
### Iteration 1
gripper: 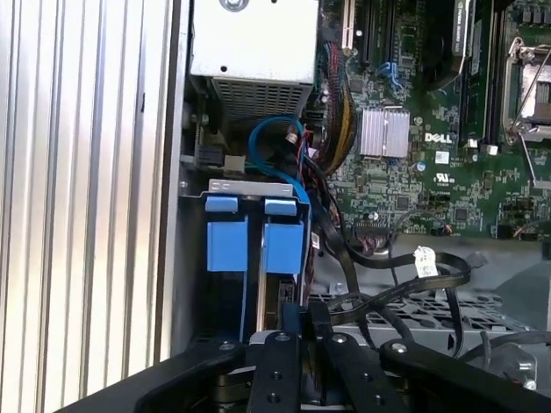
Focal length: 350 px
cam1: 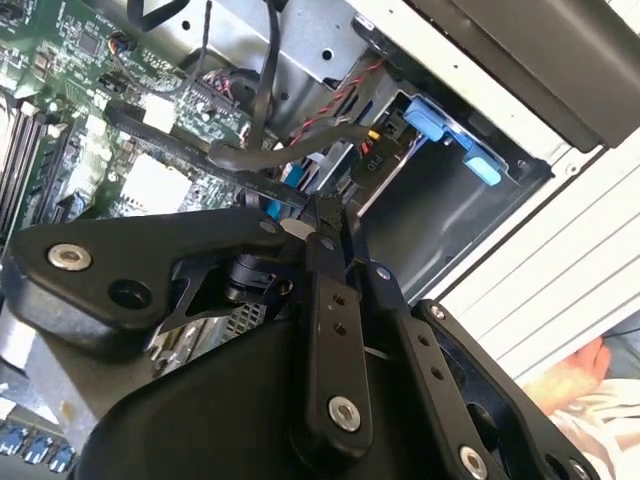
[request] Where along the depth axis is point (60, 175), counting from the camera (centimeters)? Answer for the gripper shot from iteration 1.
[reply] 32.8 cm

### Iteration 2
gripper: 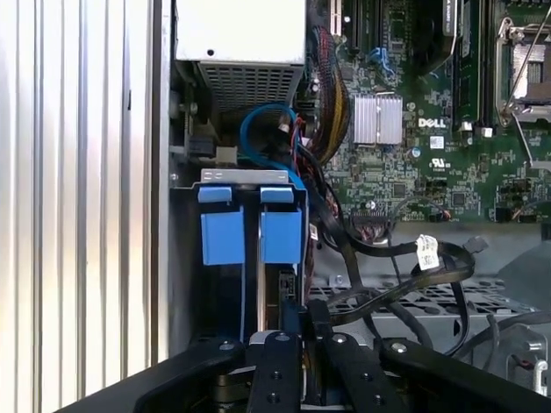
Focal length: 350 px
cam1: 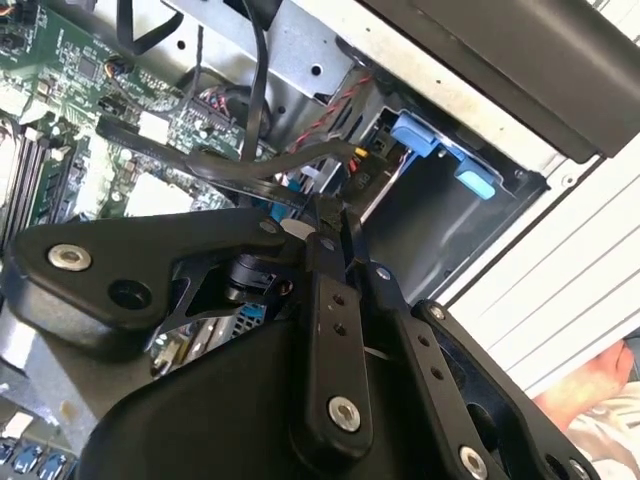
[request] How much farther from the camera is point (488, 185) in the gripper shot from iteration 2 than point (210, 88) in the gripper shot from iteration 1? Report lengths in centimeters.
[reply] 13.5 cm
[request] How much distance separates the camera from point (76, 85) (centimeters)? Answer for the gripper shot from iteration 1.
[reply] 32.7 cm
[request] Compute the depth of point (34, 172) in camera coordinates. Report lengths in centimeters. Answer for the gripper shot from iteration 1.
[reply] 32.6 cm
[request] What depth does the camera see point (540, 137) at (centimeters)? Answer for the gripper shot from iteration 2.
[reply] 32.7 cm
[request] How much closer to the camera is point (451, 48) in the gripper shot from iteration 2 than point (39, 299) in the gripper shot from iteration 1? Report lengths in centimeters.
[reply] 7.7 cm
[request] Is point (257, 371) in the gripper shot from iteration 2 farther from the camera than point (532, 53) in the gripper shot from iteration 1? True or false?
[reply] false
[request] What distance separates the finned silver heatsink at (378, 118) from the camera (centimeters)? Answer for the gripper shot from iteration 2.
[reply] 30.9 cm
